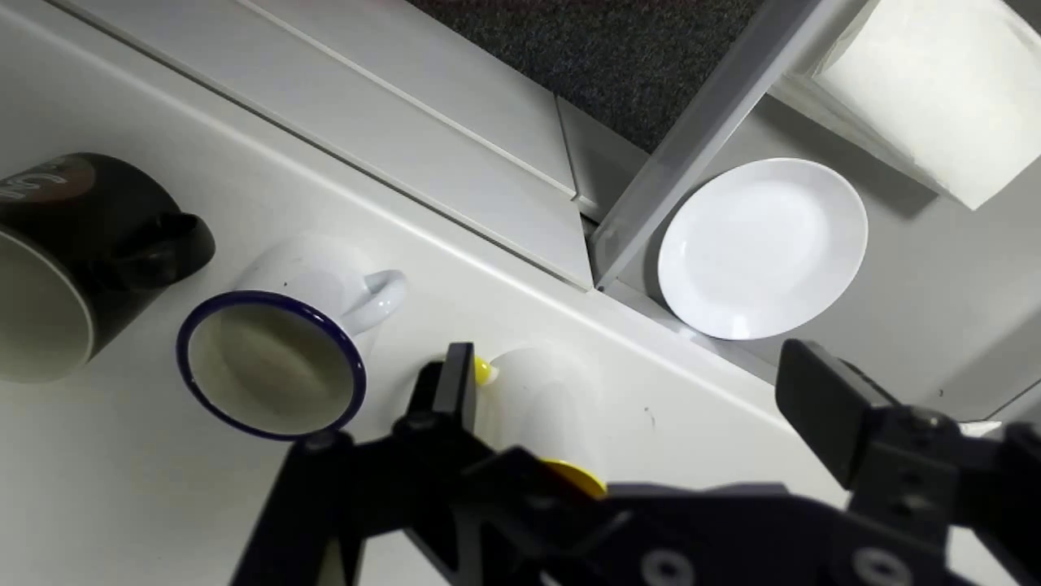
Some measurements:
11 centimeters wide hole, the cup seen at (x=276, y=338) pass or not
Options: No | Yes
Yes
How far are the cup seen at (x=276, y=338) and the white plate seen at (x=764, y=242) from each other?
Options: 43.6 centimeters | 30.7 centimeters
43.6 centimeters
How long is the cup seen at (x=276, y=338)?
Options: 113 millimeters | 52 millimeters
113 millimeters
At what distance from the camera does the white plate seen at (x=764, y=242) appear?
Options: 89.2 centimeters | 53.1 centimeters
53.1 centimeters
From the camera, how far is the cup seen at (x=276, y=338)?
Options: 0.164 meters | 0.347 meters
0.347 meters
